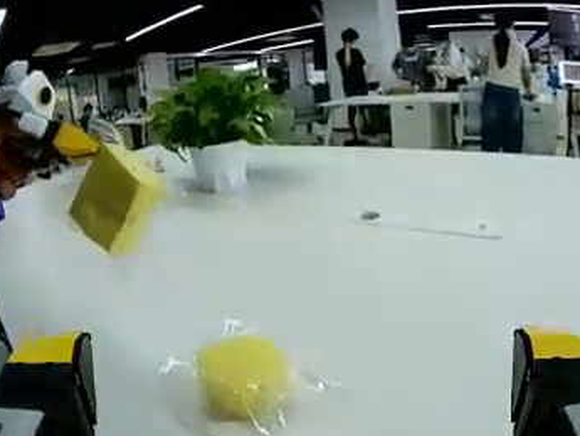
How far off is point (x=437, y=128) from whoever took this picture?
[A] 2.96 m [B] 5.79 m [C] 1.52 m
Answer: [A]
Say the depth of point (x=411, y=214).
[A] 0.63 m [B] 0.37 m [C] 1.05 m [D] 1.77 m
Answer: [A]
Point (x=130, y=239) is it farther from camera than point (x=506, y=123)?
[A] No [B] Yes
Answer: [A]
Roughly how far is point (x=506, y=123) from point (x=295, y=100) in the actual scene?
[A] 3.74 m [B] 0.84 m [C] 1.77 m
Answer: [A]
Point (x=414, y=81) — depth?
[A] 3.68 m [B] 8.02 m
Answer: [A]
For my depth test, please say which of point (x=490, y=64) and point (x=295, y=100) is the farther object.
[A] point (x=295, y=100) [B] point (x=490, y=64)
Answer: [A]
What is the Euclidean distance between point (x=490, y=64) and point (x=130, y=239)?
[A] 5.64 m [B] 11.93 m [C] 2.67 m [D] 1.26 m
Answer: [C]
